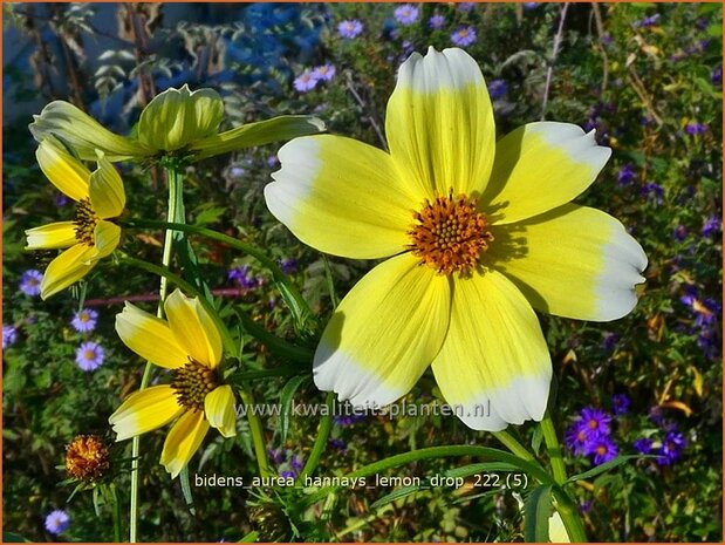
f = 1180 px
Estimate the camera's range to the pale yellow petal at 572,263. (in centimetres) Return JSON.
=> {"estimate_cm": 16.8}
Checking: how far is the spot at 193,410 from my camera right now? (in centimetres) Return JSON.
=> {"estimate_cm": 16.4}
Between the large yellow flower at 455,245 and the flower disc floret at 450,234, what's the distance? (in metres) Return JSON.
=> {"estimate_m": 0.003}
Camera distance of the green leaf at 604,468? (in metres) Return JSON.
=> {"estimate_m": 0.168}
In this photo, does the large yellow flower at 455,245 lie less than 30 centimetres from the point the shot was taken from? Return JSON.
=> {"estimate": true}
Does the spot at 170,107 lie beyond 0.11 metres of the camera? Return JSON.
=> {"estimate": true}
